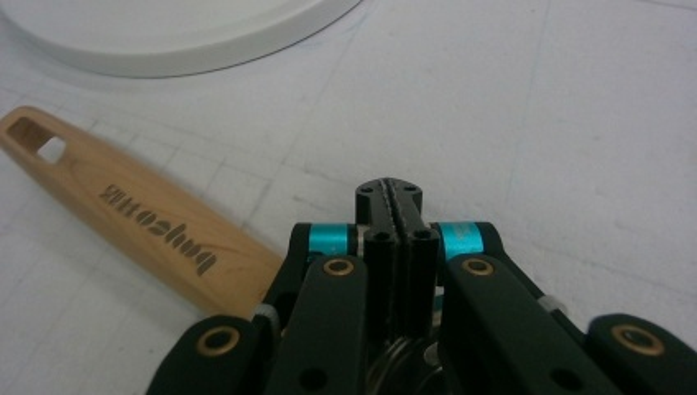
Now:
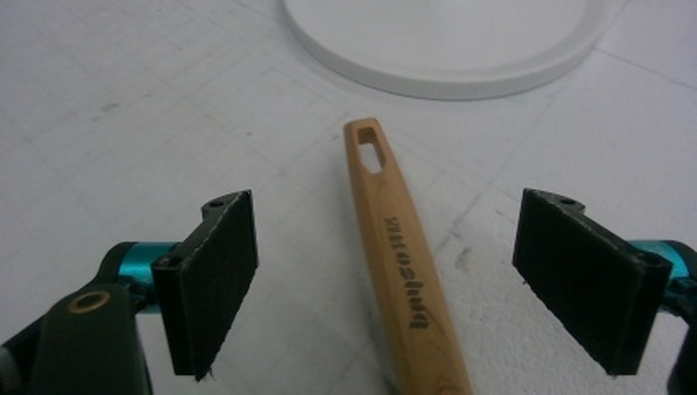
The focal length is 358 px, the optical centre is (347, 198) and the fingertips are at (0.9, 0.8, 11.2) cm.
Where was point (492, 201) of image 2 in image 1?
[287, 186]
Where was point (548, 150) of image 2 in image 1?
[353, 98]
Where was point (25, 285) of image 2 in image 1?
out of view
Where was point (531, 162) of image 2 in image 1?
[333, 119]
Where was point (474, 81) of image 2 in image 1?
[244, 34]
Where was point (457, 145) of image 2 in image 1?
[241, 123]
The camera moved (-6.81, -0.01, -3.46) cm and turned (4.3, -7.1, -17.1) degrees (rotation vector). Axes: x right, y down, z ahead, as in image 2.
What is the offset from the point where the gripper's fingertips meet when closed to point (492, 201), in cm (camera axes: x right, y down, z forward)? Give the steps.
Same point in image 1: (287, 186)
Lens distortion: small
Without the rotation = (287, 186) rotated by (-4.3, 7.1, 17.1) degrees = (333, 202)
Disparity in x = 333 - 492 = -159 px
Pixels from centre = 333 - 347 = -14 px
Depth = (focal length · move right - pixels from centre · move ahead) / disparity = (358 · (-6.81) - (-14) · (-3.46)) / (-159) = (-2437.98 - 48.44) / (-159) = -2486.42 / (-159) = 15.6 cm
Right of the camera = (x - centre x) · depth / focal length = (492 - 347) · 15.6 / 358 = 6.3 cm
Down from the camera = (y - centre y) · depth / focal length = (201 - 198) · 15.6 / 358 = 0.1 cm
Offset = (right, down, depth) - fingertips = (6.3, 0.1, 15.6) - (0.9, 0.8, 11.2) = (5.4, -0.7, 4.4) cm
Would closing now pinch that exact spot? no
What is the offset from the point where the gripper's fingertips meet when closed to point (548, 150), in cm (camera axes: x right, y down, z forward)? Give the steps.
Same point in image 1: (353, 98)
Lens distortion: small
Without the rotation = (353, 98) rotated by (-4.3, 7.1, 17.1) degrees = (422, 138)
Disparity in x = 422 - 548 = -126 px
Pixels from centre = 422 - 347 = 75 px
Depth = (focal length · move right - pixels from centre · move ahead) / disparity = (358 · (-6.81) - 75 · (-3.46)) / (-126) = (-2437.98 - (-259.5)) / (-126) = -2178.48 / (-126) = 17.3 cm
Right of the camera = (x - centre x) · depth / focal length = (548 - 347) · 17.3 / 358 = 9.7 cm
Down from the camera = (y - centre y) · depth / focal length = (150 - 198) · 17.3 / 358 = -2.3 cm
Offset = (right, down, depth) - fingertips = (9.7, -2.3, 17.3) - (0.9, 0.8, 11.2) = (8.8, -3.1, 6.1) cm
Would closing now pinch that exact spot? no
